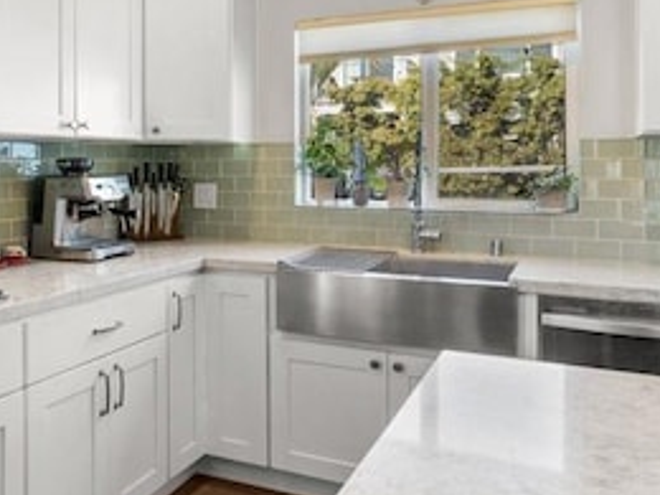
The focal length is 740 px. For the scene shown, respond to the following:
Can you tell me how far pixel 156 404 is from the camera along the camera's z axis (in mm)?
2631

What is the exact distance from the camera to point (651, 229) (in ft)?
10.0

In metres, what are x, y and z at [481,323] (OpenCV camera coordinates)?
(0.47, 0.24, 2.63)

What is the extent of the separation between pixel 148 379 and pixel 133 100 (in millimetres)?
1141

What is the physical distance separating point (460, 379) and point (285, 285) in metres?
1.54

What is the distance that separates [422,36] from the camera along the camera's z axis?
332 cm

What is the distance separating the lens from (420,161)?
3.36 m

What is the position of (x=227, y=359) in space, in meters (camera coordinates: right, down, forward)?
(-0.42, 0.43, 2.95)

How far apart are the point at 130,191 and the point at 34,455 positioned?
5.01 ft

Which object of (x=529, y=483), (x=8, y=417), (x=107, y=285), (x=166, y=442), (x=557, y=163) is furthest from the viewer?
(x=557, y=163)

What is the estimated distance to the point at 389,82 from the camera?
340 cm

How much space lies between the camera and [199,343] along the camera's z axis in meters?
2.91

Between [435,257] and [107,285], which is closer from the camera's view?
[107,285]

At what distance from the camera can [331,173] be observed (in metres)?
3.48

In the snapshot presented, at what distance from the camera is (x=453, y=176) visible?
11.0ft

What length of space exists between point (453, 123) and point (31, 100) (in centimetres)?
181

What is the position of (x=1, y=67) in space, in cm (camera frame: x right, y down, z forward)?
(-106, -58, 220)

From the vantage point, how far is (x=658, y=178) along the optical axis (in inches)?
119

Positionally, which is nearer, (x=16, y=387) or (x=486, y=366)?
(x=486, y=366)

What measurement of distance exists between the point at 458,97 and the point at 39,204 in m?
1.83

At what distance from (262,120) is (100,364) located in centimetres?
163

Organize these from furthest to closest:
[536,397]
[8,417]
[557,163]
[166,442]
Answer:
[557,163]
[166,442]
[8,417]
[536,397]

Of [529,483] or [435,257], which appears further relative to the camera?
[435,257]
